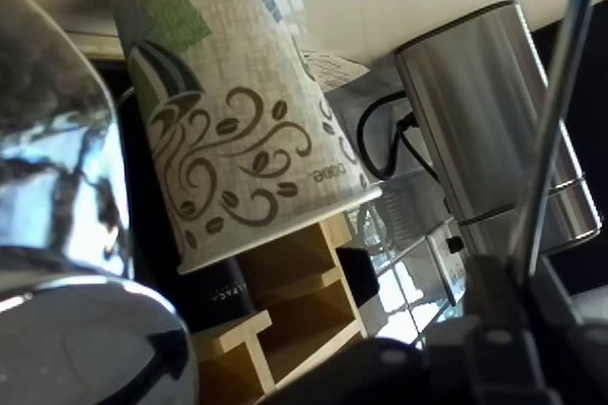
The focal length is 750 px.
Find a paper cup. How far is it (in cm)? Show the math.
Pixel: (245, 115)
Edge pixels: (143, 124), (305, 61)
Apparent span = sqrt((305 - 143)^2 + (124 - 61)^2) = 174 px
Physical span: about 6.7 cm
Depth = focal length * physical span / apparent span = 750 * 6.7 / 174 = 28.9 cm
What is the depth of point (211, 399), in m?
0.356
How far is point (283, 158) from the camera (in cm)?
27.2
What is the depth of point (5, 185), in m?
0.142
